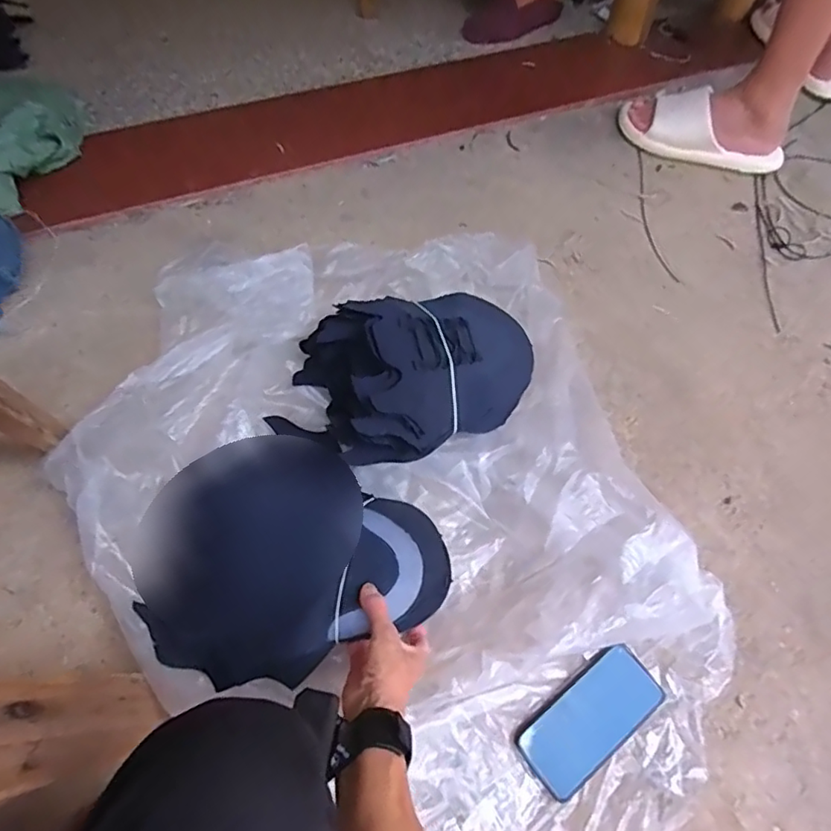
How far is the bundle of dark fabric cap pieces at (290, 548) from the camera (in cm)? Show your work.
Edges: (132, 565), (451, 567)
True size across the line of sight: about 34.9 cm
Apparent size = sqrt((451 - 132)^2 + (567 - 565)^2) = 319 px
Focal length: about 570 px
Distance from the camera = focal length * true size / apparent size = 570 * 34.9 / 319 = 62.4 cm
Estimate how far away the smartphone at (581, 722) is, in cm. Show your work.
Edges: (533, 773), (644, 667)
True size across the line of sight: about 16.4 cm
Apparent size = sqrt((644 - 533)^2 + (773 - 667)^2) = 153 px
Distance from the camera = focal length * true size / apparent size = 570 * 16.4 / 153 = 61.1 cm
